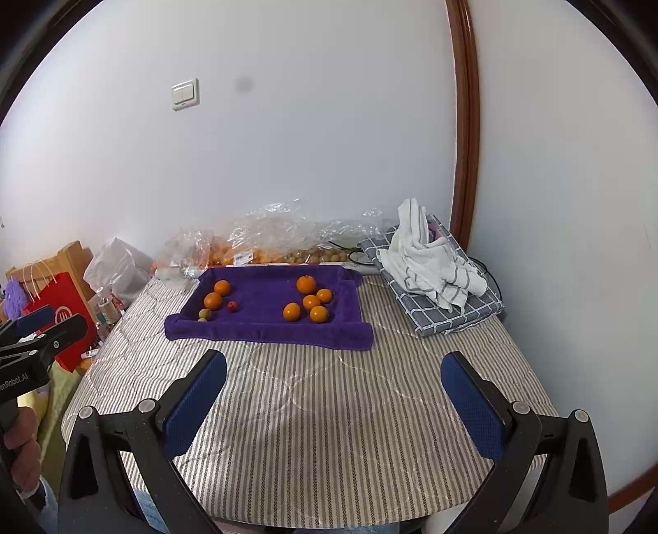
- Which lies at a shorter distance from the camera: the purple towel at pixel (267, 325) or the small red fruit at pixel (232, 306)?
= purple towel
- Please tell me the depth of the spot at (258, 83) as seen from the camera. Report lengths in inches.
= 19.6
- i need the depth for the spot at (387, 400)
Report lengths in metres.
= 0.328
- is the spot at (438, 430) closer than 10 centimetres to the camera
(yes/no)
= no
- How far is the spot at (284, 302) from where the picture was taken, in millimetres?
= 521
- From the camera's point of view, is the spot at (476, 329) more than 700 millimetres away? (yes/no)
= no
